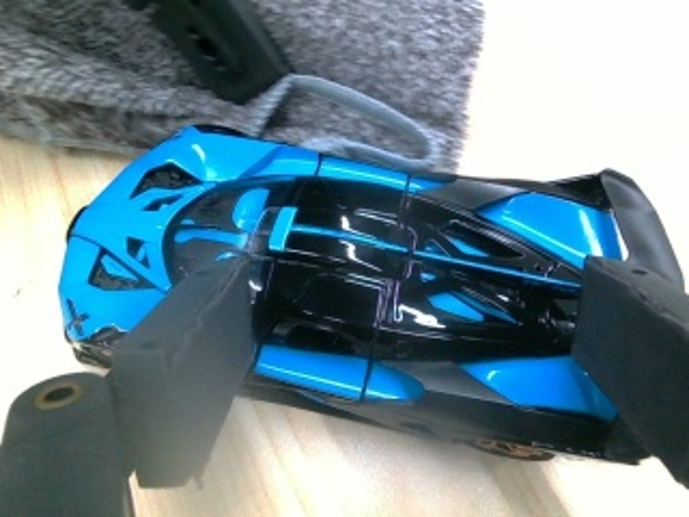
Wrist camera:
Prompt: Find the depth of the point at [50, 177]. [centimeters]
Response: 16.2 cm

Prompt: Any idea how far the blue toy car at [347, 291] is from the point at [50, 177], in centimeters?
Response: 12.1 cm

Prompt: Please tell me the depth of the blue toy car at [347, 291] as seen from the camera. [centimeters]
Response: 10.2 cm

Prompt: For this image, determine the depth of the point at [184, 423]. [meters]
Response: 0.068 m

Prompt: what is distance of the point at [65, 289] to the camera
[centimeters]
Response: 11.7 cm

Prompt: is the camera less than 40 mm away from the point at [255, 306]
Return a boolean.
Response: False

